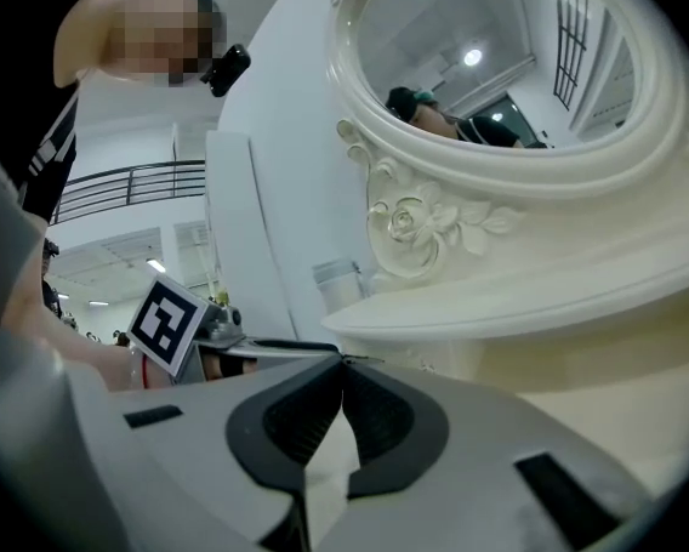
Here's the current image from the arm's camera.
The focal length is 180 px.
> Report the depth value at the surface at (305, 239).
594 millimetres.
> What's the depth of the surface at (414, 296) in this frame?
233 millimetres.
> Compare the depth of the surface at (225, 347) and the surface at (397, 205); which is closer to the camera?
The surface at (225, 347).
